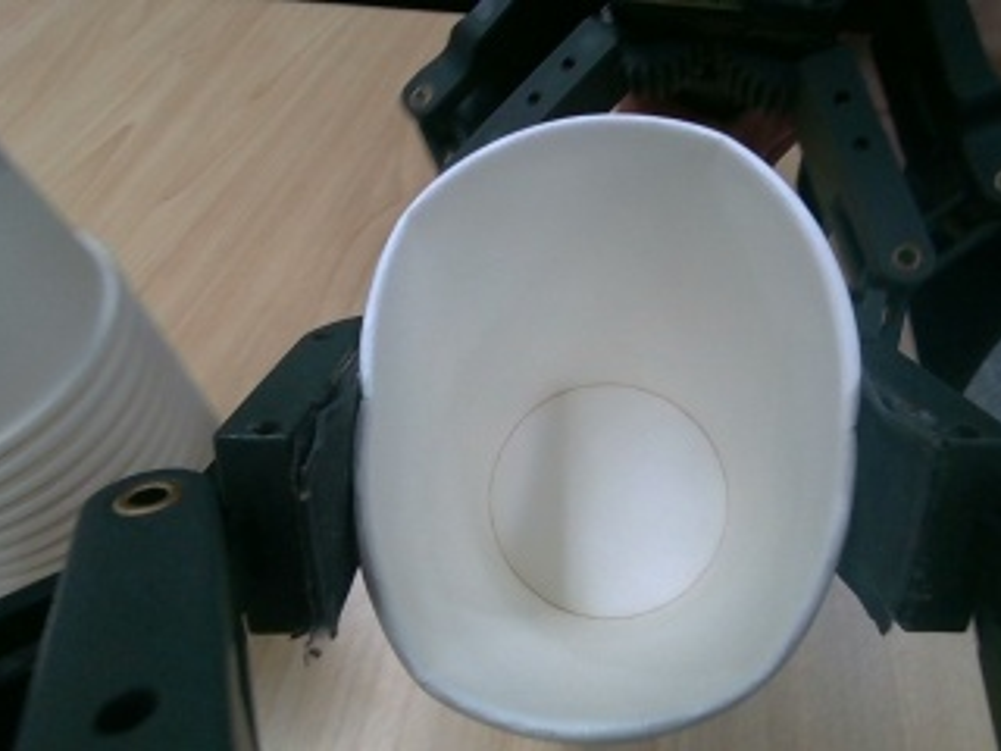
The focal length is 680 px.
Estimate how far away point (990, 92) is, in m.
0.131
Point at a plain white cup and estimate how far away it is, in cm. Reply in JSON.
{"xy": [611, 336], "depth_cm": 13.2}
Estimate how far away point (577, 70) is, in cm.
14.7
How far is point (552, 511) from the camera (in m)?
0.133
